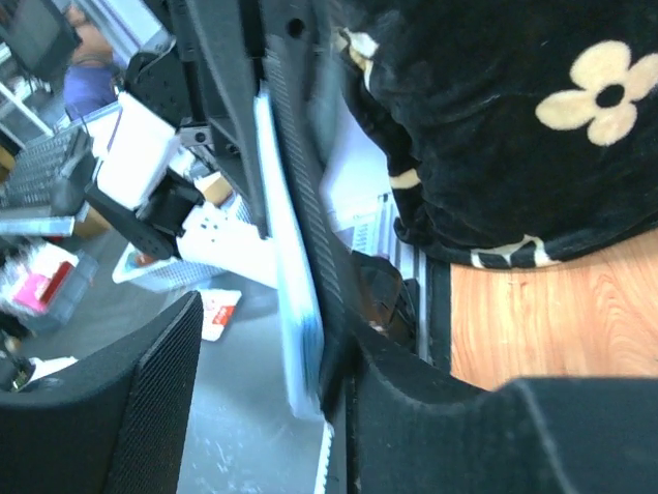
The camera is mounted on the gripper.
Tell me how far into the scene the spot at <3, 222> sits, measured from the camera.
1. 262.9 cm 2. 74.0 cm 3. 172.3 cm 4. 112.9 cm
2
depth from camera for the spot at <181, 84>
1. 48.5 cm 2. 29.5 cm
2
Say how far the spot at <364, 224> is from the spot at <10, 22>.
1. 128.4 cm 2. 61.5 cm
2
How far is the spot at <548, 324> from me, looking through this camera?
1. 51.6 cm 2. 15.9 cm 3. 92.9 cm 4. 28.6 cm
1
